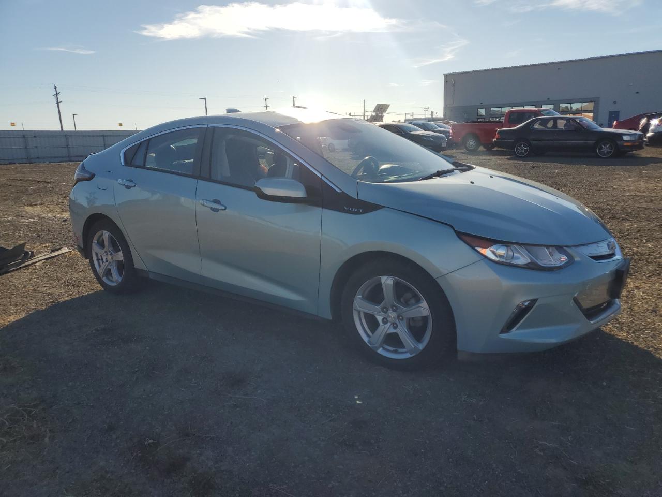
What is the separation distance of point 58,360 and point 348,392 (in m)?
2.03

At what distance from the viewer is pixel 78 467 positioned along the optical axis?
249cm

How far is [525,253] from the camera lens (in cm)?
288

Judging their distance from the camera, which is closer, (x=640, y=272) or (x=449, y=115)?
(x=640, y=272)

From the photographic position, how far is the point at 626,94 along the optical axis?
137 ft

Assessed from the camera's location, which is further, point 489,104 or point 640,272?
point 489,104

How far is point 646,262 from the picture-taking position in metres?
5.29

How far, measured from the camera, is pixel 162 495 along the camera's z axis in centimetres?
229

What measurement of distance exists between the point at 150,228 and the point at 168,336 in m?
0.92

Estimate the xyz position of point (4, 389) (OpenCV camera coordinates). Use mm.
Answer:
(-1986, 857, 3189)

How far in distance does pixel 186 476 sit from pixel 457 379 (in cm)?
167

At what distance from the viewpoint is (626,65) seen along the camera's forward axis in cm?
4119

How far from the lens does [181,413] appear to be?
9.59 ft

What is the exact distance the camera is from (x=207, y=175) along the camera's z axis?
3953 mm

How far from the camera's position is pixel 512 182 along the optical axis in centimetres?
383

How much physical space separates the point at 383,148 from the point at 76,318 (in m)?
2.86

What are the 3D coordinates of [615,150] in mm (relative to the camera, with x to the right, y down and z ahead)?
(9363, -3223, 17250)

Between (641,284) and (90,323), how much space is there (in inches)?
185

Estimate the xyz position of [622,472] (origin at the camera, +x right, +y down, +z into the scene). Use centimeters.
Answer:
(131, 100, 235)

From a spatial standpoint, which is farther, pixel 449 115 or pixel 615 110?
pixel 449 115

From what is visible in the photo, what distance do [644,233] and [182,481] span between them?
6.30 m

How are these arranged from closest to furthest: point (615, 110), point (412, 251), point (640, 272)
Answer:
point (412, 251) → point (640, 272) → point (615, 110)

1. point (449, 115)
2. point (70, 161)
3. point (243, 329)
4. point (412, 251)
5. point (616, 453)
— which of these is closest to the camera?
point (616, 453)
